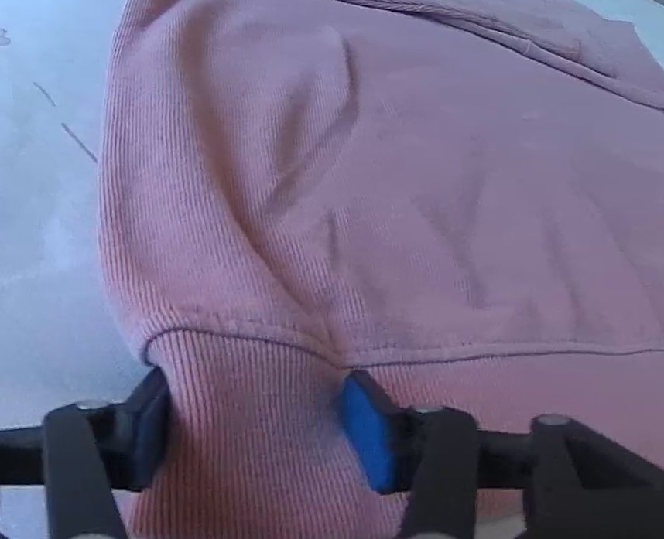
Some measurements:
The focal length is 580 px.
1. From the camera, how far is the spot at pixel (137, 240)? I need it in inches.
6.2 in
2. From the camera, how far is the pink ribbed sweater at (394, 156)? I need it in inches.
9.6 in
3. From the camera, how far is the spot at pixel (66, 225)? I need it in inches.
6.7 in
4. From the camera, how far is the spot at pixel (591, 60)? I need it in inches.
17.0 in
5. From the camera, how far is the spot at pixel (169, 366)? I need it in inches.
5.1 in
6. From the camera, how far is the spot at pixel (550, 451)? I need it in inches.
3.5 in
